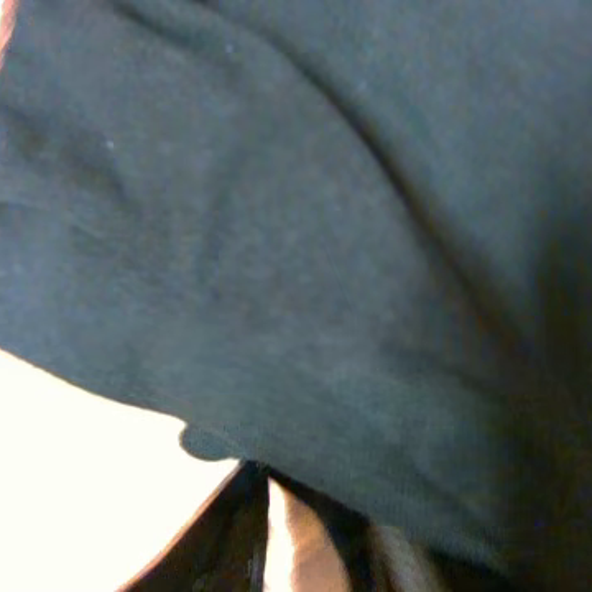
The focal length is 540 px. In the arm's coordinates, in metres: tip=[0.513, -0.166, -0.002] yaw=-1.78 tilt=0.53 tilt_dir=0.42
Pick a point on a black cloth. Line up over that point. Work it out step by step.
Black cloth: at (420, 237)
Going straight down, the gripper lands at: (330, 476)
Gap right in the image ≈ 0.014 m
Gap up in the image ≈ 0.046 m
Image right, in the arm's axes = (cos(yaw), sin(yaw)) = (cos(-1.78), sin(-1.78)) = (-0.208, -0.978)
Image up, in the arm's axes = (-sin(yaw), cos(yaw)) = (0.978, -0.208)
Move = gap right × image right + gap up × image up = 0.014 × (-0.208, -0.978) + 0.046 × (0.978, -0.208) = (0.042, -0.023) m
Target = tip + move = (0.513, -0.166) + (0.042, -0.023) = (0.555, -0.189) m
Length of the move = √(0.042² + (-0.023)²) = 0.048 m
Lined up already (within 0.02 m)? 0.048 ≥ 0.02, so no
